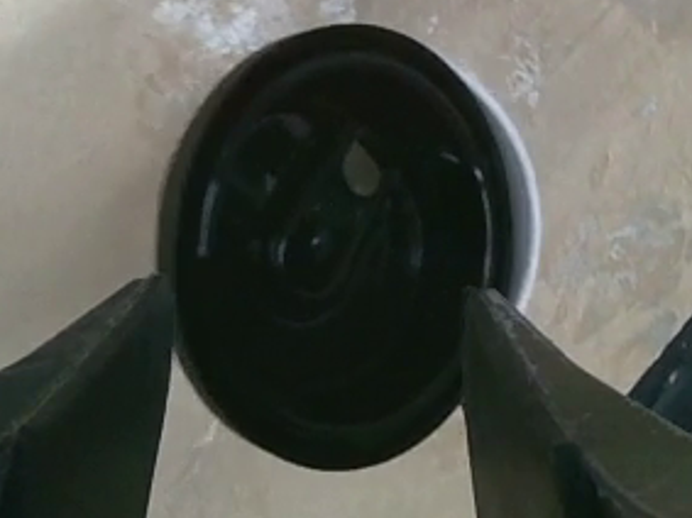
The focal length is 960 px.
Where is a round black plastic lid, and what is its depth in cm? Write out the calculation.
Location: (336, 206)
Edge pixels: (245, 435), (420, 48)
Size in the image = sqrt((420 - 245)^2 + (435 - 48)^2) = 425 px
Actual size ≈ 8.4 cm
Depth = focal length * actual size / size in the image = 960 * 8.4 / 425 = 19.0 cm
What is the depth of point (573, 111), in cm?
33.7
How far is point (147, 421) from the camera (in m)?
0.127
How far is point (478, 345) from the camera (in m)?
0.121
